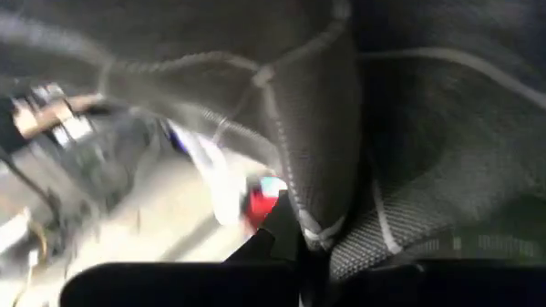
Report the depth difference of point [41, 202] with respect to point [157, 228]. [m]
0.39 m

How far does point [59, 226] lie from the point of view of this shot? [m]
2.45 m

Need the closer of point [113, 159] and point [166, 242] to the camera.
point [166, 242]

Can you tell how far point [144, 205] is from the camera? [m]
2.37 m

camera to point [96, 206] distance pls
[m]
2.57 m

